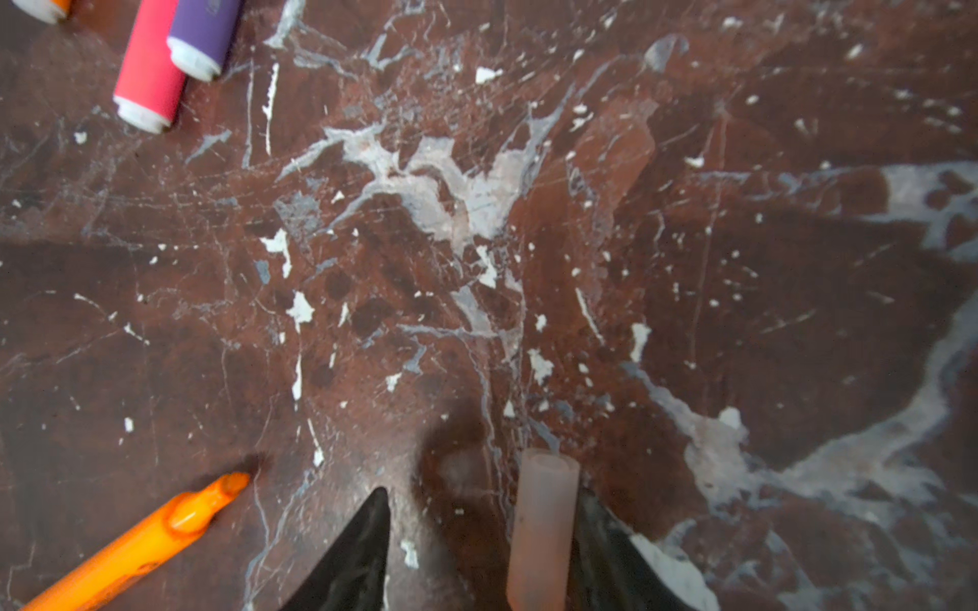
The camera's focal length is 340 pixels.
Looking from the camera, on which side of the orange pen seen at (178, 523) would you find the pen cap seen at (541, 518), right or left?
=> Right.
In a horizontally mirrored copy of this shot, the pen cap seen at (541, 518) sits on which side of the purple pen seen at (198, 41), left or right?
=> Left.
Moving your eyes upward from the bottom of the picture, which do you hit first: the orange pen seen at (178, 523) or the purple pen seen at (198, 41)?
=> The orange pen.
